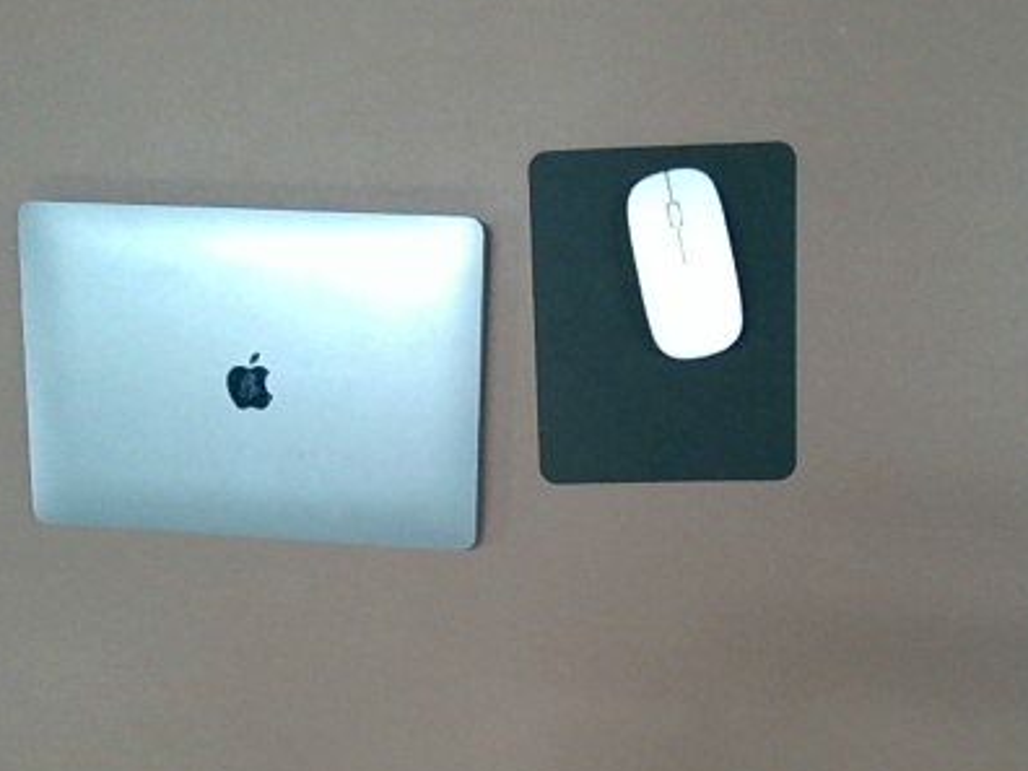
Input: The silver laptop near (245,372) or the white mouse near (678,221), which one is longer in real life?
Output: silver laptop
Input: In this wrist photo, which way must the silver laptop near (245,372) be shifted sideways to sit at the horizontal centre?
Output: right
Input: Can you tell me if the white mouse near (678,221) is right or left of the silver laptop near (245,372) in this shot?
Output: right
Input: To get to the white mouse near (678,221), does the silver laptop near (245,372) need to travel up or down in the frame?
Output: up
